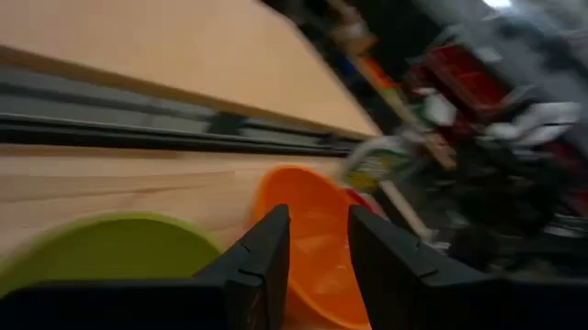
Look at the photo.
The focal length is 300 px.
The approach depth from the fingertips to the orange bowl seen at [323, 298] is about 20 centimetres.
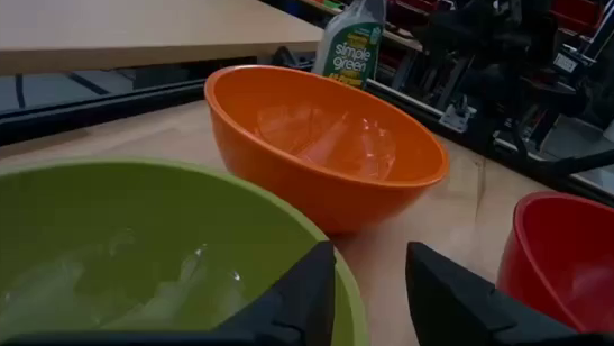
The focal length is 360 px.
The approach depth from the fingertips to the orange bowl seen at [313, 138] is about 31 centimetres.
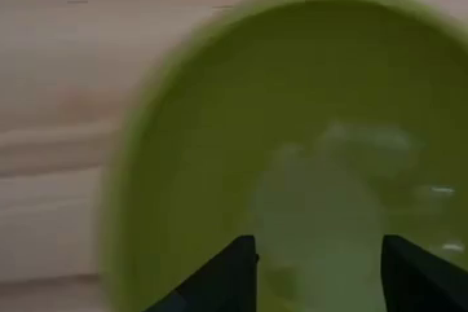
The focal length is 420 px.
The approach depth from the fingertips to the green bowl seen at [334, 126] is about 12 centimetres.
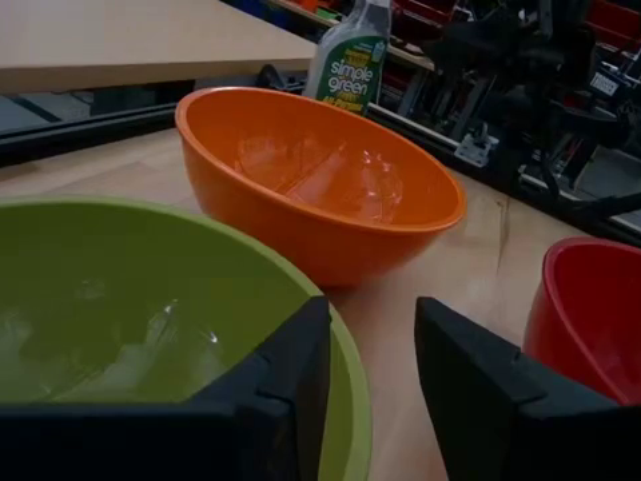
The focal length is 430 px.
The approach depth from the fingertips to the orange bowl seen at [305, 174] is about 32 centimetres.
